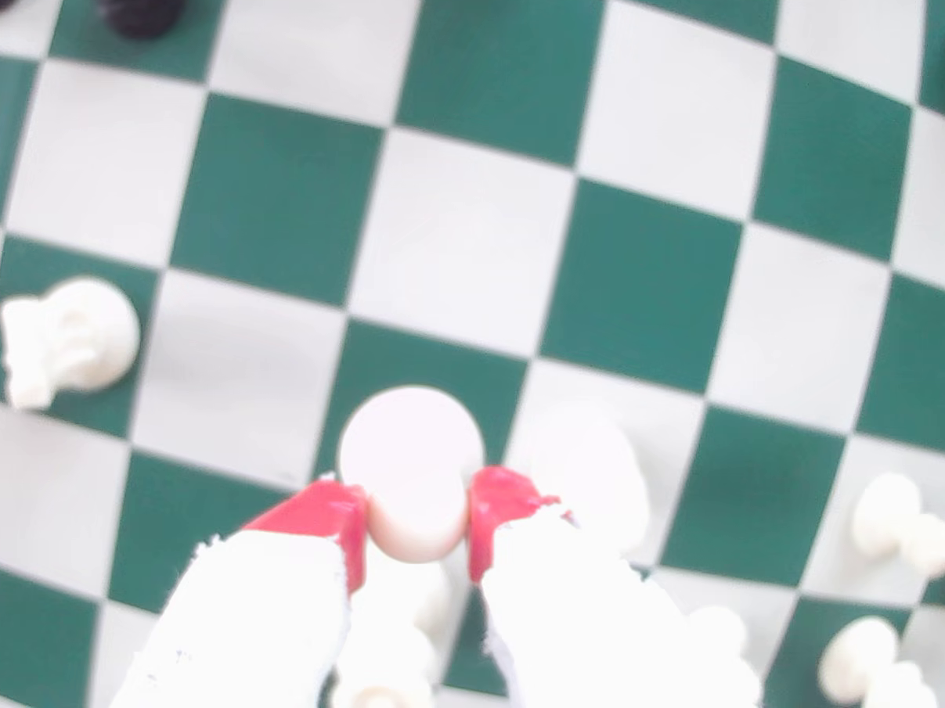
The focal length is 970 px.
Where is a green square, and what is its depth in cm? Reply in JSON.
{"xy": [508, 28], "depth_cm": 18.5}
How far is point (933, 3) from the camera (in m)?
0.178
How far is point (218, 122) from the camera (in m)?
0.189
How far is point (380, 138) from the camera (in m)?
0.188
